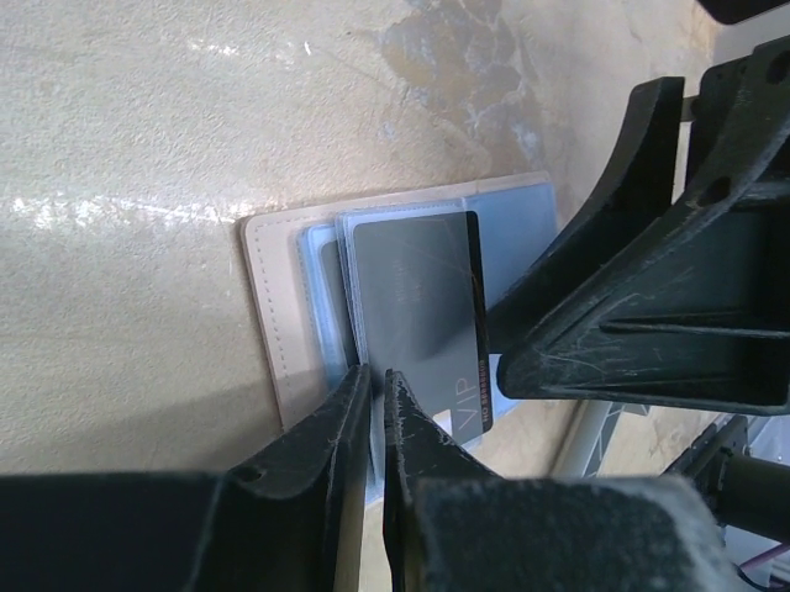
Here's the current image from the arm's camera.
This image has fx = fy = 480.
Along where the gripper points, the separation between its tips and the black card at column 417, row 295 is 32 mm.
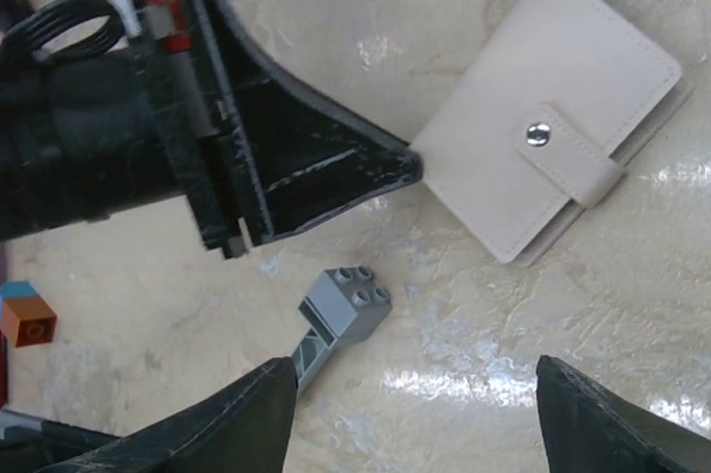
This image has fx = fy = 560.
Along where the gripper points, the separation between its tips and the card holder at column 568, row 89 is 124 mm.
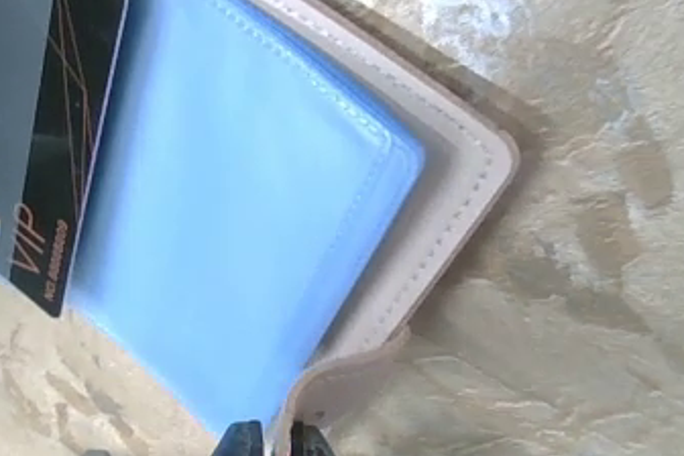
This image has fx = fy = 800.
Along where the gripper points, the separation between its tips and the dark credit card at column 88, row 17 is 54 mm.
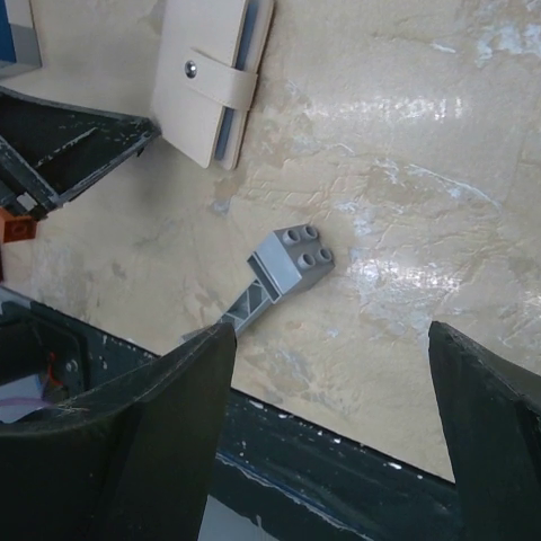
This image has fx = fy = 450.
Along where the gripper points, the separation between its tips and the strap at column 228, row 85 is 163 mm.
